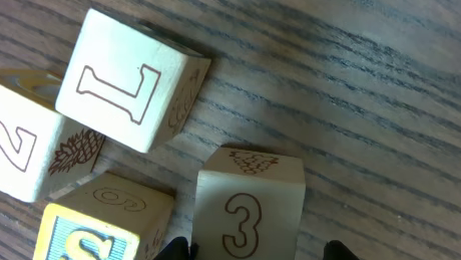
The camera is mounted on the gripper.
Query: If the white cube at (133, 77) is the target, which direction of camera turn would correct the aim, right or left?
Result: left
Query: Scanning the image from right to left, would you reach the yellow-faced cube at (102, 229) before or after the gripper?
Result: after
